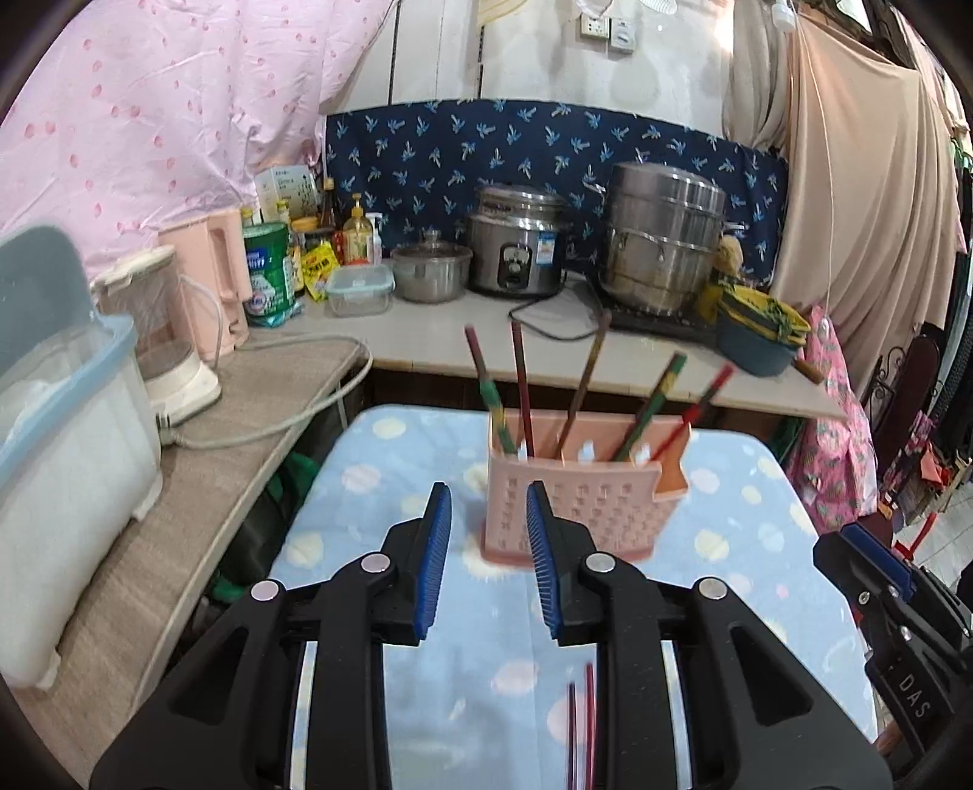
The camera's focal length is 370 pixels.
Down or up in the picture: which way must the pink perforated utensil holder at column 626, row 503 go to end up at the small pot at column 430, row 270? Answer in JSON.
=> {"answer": "up"}
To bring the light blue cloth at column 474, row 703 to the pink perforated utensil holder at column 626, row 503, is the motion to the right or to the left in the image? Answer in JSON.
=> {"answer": "right"}
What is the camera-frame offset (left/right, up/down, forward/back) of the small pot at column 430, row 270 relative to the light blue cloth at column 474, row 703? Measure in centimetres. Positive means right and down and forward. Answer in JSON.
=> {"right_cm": -11.2, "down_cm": -51.9, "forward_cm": 54.6}
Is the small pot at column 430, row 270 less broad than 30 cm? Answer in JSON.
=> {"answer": true}
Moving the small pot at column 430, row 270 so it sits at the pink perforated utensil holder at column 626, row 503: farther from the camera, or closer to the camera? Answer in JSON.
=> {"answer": "closer"}
